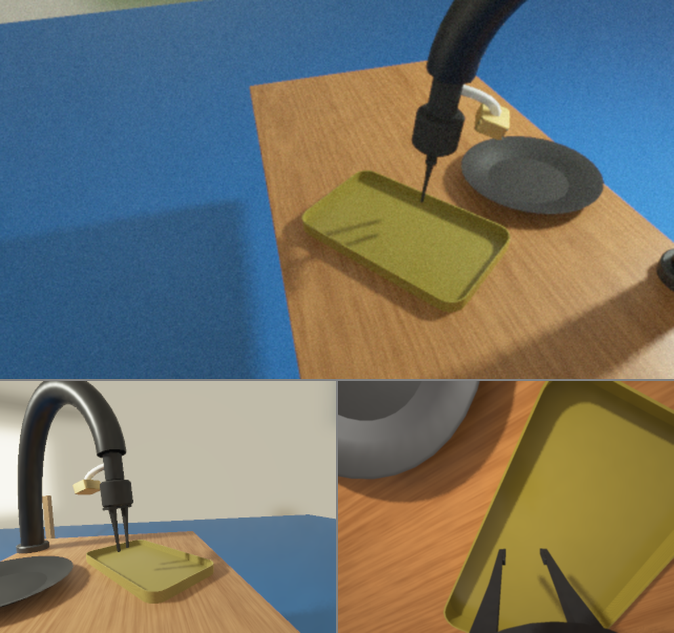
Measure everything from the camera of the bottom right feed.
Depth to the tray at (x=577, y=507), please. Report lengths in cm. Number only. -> 18.5
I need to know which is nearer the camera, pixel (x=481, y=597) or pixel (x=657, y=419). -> pixel (x=657, y=419)
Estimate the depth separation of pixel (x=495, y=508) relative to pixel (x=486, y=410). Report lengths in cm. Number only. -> 2.7
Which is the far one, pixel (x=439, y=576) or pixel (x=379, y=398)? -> pixel (x=439, y=576)
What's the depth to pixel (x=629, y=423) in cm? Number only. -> 15.8
